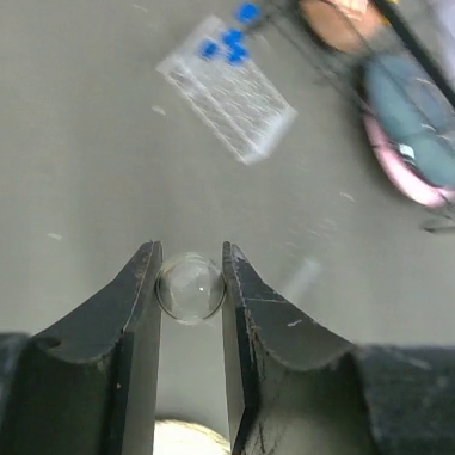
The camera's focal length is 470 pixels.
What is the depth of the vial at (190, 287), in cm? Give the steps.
Physical span ≈ 1.9 cm
Edges: (190, 253), (190, 324)
Apparent span = 324 - 253 = 71 px
Distance from the camera = focal length · physical span / apparent span = 470 · 1.9 / 71 = 12.6 cm
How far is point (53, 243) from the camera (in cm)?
37.7
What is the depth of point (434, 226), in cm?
67.2
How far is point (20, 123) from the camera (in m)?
0.38
